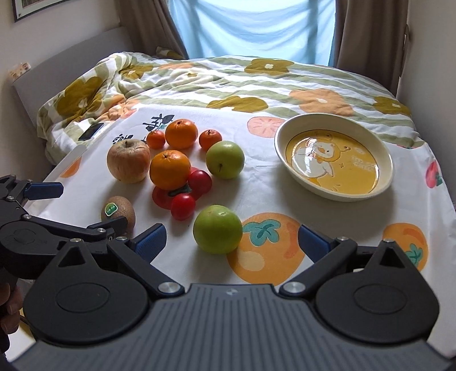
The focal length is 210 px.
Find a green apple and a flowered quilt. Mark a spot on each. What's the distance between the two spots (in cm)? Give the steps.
Green apple: at (217, 228), depth ≈ 21.0 cm
Flowered quilt: at (284, 89), depth ≈ 91.3 cm
Difference across the image ≈ 52.5 cm
Depth difference = 91.3 - 21.0 = 70.3 cm
Total distance = sqrt(difference across the image^2 + depth difference^2) = sqrt(52.5^2 + 70.3^2) = 87.7 cm
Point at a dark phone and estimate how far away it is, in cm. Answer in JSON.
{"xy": [89, 133], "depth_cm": 80.7}
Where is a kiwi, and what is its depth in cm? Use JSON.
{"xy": [116, 206], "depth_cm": 24.2}
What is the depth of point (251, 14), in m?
1.254
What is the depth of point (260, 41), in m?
1.392
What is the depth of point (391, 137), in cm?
62.2
